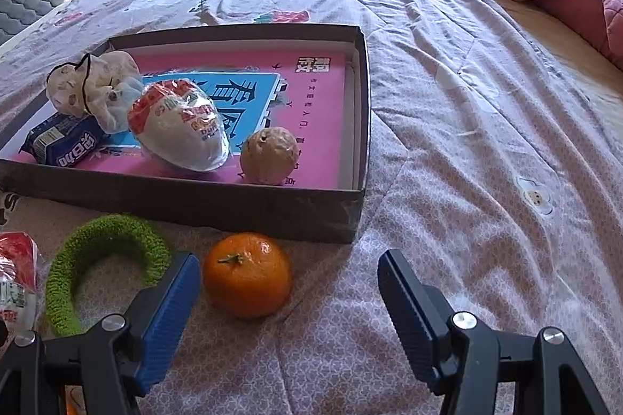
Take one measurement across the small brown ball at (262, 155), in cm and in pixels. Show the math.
Actual size ≈ 3.1 cm
Edges: (240, 155), (298, 155)
Size in pixels = 298 - 240 = 58 px
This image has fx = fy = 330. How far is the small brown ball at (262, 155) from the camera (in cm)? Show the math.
Depth = focal length * actual size / size in pixels = 330 * 3.1 / 58 = 17.6 cm
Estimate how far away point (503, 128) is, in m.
0.219
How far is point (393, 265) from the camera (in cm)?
10.4
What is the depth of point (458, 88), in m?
0.249
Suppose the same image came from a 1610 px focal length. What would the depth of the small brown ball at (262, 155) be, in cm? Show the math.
Depth = focal length * actual size / size in pixels = 1610 * 3.1 / 58 = 86.1 cm
